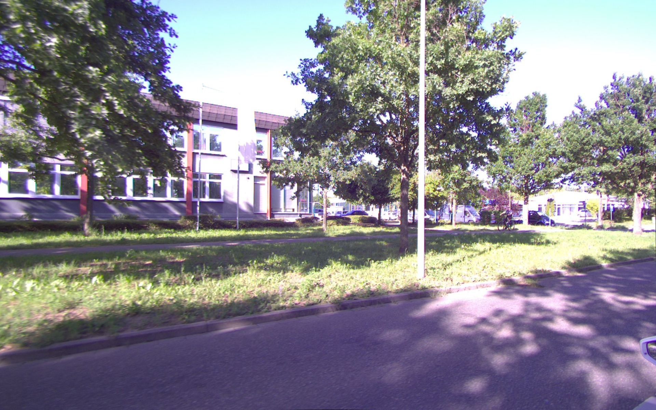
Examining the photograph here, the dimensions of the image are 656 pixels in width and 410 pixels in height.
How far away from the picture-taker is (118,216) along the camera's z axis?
66.6 feet

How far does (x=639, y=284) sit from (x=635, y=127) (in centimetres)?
1834

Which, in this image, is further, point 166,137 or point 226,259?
point 226,259

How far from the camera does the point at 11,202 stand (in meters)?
18.9

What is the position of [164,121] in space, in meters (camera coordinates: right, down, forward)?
(-3.02, -1.50, 6.11)

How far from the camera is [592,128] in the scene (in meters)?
25.3

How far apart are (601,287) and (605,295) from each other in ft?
2.60

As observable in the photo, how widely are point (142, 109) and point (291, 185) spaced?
711 inches

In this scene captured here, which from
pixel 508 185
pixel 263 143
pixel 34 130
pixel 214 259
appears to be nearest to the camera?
pixel 214 259

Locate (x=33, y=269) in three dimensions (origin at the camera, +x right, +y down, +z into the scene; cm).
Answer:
(-644, 128, 730)

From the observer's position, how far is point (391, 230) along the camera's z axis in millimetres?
20197

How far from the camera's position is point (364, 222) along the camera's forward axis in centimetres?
2703

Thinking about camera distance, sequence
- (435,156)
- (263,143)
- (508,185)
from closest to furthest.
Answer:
(435,156), (263,143), (508,185)

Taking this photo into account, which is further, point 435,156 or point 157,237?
point 157,237

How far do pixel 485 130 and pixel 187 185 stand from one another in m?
20.1

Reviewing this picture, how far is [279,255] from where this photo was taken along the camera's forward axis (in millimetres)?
10145

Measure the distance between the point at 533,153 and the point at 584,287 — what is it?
84.6 feet

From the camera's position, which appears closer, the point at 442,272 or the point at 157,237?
the point at 442,272

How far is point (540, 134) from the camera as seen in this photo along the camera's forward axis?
2960cm

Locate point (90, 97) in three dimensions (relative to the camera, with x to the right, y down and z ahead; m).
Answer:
(-3.46, -1.52, 4.86)

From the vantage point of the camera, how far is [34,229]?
15144 mm

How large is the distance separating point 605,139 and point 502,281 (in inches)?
814

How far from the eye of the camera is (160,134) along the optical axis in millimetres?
5994
